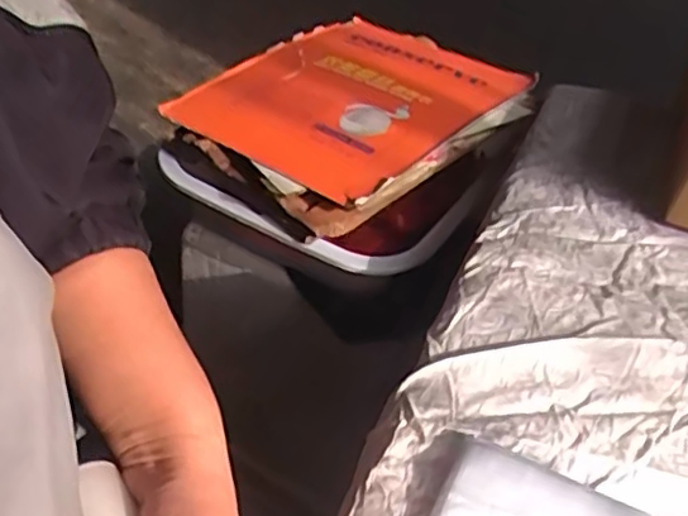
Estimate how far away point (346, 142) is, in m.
0.708
